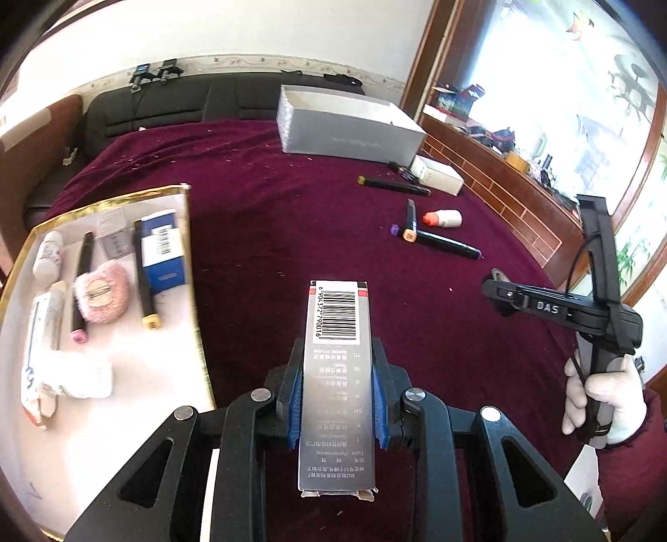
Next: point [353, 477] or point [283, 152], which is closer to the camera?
point [353, 477]
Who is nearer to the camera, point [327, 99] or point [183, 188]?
point [183, 188]
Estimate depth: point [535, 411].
about 18.2 centimetres
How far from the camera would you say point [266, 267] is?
about 23.5 centimetres
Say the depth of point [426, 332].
about 22.5 centimetres
